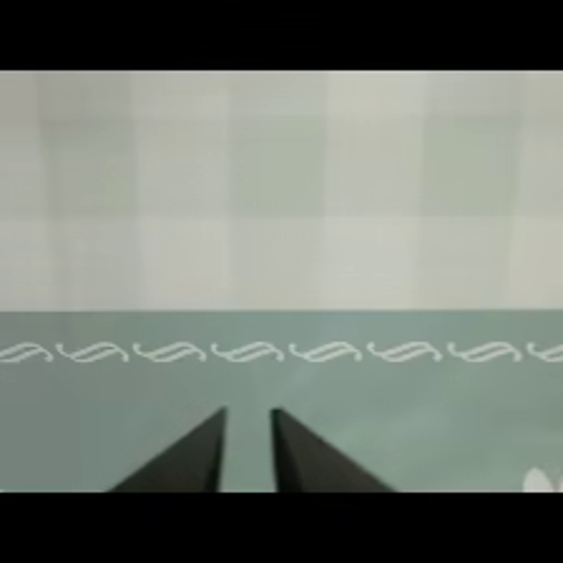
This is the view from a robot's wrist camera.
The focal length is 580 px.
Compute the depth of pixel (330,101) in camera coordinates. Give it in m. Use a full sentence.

In this image, the depth of pixel (330,101) is roughly 0.239 m.

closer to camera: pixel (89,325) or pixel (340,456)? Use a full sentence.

Between pixel (340,456) and pixel (89,325), the nearer to the camera turns out to be pixel (340,456).

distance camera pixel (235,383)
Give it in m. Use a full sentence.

The z-distance from the camera to pixel (235,383) is 0.272 m.

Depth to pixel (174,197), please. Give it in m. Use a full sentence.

Pixel (174,197) appears at a camera distance of 0.251 m.

